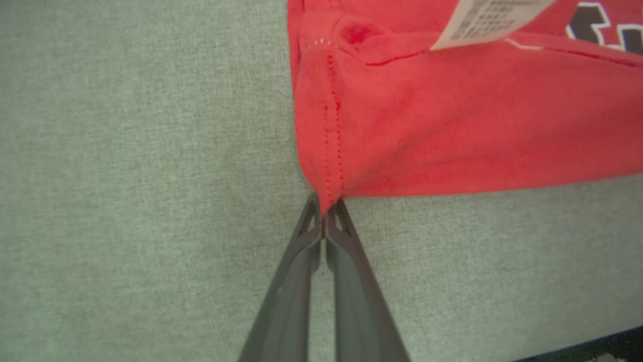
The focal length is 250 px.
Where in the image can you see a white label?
(483, 20)

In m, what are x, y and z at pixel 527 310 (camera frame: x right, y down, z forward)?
(0.092, 0.060, 0.104)

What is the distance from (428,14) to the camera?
0.109m

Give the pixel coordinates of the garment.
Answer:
(452, 126)

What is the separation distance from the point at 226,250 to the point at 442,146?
0.322 feet

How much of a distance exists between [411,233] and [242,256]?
0.070m

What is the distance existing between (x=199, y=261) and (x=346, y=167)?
70 millimetres

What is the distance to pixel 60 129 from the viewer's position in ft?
0.334

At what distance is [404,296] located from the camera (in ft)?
0.331

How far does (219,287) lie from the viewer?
0.320 ft

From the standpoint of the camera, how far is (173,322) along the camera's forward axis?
9.6 cm

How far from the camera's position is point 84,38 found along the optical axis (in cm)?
10.9

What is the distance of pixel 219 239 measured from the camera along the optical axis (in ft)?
0.323

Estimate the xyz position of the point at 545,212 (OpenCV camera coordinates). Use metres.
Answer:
(0.099, 0.017, 0.104)

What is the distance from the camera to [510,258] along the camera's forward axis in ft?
0.339

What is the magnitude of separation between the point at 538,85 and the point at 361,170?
8.8 centimetres
